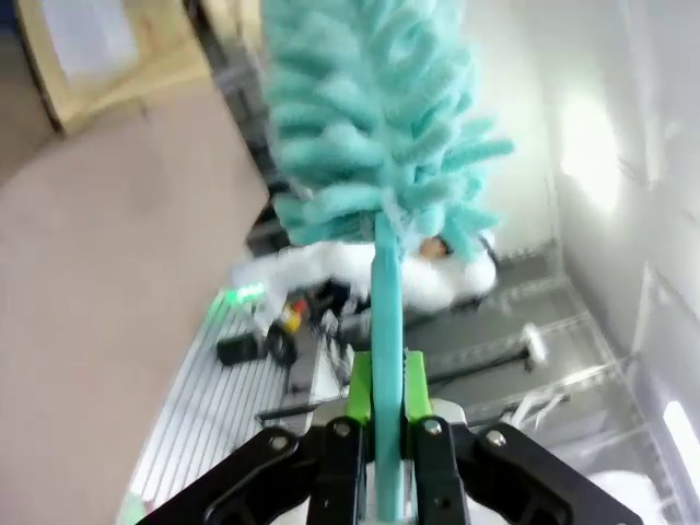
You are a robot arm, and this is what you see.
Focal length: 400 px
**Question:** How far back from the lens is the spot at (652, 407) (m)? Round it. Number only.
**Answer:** 2.16

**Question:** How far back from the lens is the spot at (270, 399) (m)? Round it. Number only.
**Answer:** 1.09

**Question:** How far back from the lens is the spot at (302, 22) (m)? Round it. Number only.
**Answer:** 0.12

